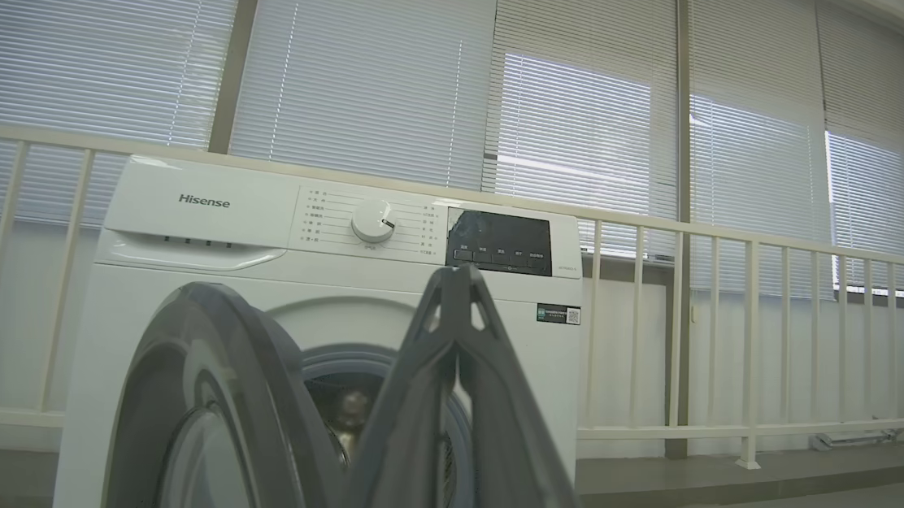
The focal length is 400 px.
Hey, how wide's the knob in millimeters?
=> 50
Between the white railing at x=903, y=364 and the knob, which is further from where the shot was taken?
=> white railing
